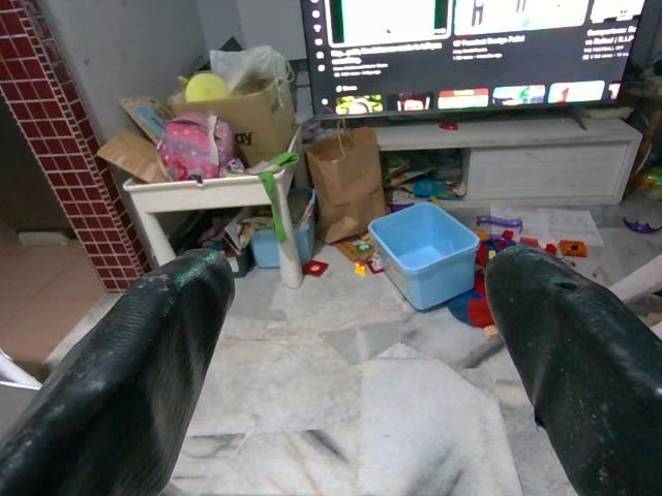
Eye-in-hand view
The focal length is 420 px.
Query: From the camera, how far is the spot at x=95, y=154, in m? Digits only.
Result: 1.315
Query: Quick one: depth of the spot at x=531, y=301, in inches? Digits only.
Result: 3.2
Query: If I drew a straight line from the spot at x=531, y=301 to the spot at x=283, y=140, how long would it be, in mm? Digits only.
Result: 1360
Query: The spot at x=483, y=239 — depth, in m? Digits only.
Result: 1.468
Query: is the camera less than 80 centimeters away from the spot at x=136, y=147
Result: no
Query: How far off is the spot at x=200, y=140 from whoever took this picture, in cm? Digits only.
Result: 123.5
